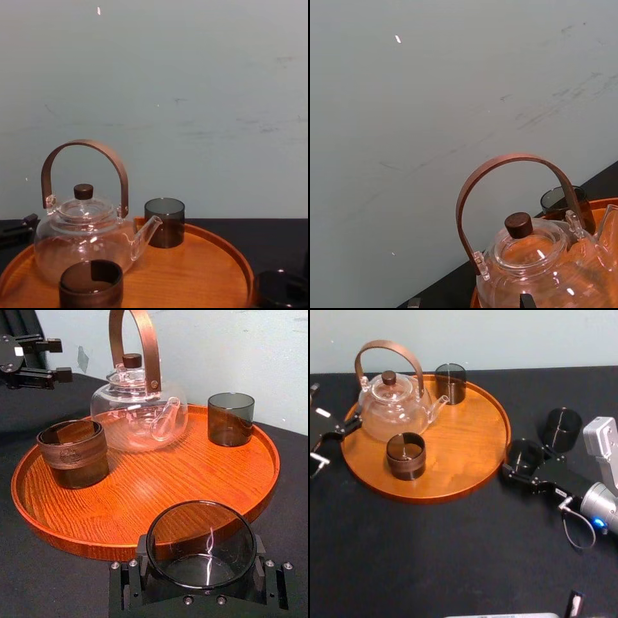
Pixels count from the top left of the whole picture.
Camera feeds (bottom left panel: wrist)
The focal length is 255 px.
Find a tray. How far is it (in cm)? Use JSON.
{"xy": [175, 469], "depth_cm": 32.6}
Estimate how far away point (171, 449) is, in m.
0.37
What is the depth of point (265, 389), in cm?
42.7
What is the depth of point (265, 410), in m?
0.45
